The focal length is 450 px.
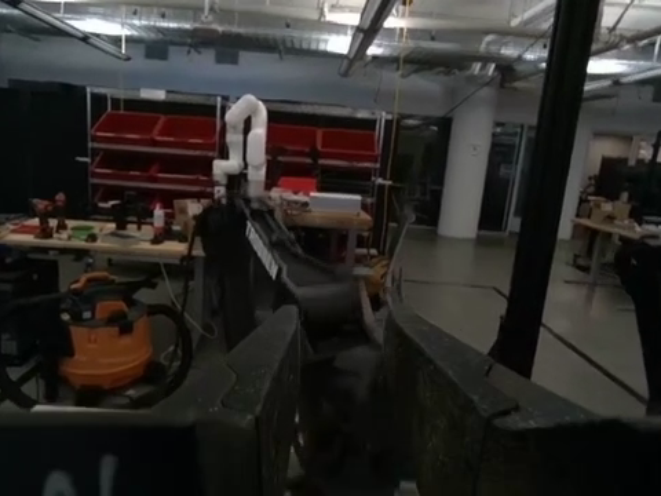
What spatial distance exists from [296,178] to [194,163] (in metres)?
0.96

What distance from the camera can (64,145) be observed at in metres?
3.95

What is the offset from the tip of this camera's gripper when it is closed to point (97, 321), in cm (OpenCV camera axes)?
(-117.7, 34.9, 205.8)

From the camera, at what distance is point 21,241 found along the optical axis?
2549mm

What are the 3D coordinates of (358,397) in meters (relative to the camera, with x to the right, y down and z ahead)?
(0.028, 0.151, 0.451)

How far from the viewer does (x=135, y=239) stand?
279.9 cm

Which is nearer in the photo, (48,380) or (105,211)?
(48,380)

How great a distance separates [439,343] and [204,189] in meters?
3.76

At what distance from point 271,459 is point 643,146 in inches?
247.70

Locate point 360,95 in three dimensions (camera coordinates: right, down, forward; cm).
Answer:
(34.0, -179.2, 528.6)

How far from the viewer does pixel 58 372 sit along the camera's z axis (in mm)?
2185

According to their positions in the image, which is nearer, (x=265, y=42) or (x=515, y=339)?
(x=515, y=339)

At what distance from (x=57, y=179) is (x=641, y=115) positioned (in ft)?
20.13

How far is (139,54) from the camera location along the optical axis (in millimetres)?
5077

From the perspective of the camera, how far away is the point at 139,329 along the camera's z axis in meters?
2.32

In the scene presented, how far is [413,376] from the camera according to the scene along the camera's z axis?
0.288ft

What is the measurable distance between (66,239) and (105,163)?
125.7 cm

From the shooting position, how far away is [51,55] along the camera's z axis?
16.347 feet

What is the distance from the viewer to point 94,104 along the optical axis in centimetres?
398.6

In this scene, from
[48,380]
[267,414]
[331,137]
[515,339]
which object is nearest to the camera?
[267,414]

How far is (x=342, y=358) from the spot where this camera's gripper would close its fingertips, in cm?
37.6

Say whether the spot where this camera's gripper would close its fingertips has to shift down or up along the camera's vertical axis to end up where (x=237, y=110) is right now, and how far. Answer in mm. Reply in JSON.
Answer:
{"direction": "up", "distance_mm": 769}

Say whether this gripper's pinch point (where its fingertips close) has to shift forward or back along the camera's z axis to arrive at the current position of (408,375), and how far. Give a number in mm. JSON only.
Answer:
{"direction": "back", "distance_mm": 20}

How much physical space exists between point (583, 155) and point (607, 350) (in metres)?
2.66

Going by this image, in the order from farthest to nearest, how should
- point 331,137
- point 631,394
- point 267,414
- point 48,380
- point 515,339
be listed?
1. point 331,137
2. point 631,394
3. point 48,380
4. point 515,339
5. point 267,414

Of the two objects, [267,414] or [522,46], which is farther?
[522,46]

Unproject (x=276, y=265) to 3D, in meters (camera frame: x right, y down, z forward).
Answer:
(-0.065, 0.020, 0.522)
